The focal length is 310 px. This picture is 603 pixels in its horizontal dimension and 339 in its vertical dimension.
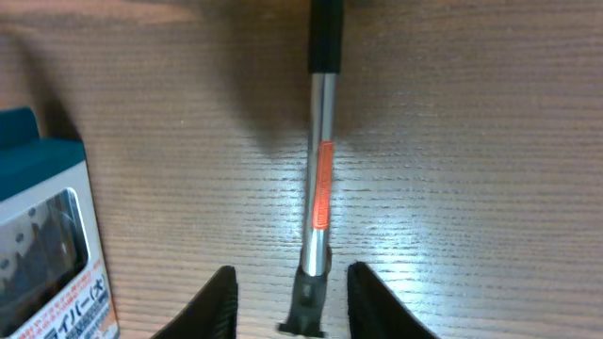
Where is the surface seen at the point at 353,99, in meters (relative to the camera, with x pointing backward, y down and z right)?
(-0.135, -0.031, 0.022)

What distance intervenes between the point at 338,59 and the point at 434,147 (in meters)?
0.06

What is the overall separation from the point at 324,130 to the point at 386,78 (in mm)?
40

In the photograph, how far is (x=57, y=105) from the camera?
14.7cm

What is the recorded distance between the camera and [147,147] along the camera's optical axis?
150mm

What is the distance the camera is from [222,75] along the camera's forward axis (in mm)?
136

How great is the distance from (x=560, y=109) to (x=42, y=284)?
0.24 meters

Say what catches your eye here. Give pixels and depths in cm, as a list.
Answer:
- small blue-and-white box [42, 246]: 13.2 cm
- silver shaft [320, 179]: 11.9 cm

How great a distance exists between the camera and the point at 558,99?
12.8cm

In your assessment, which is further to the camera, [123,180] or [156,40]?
[123,180]

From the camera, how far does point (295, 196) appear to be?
152mm

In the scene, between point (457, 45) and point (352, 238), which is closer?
point (457, 45)

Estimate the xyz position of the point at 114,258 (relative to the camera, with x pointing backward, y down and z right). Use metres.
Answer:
(-0.176, 0.051, -0.110)

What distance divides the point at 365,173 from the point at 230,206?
7.0 centimetres

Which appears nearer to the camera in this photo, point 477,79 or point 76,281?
point 477,79

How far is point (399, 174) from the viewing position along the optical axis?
0.14 m

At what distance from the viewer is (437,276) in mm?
161

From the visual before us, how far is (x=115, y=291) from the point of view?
0.608ft
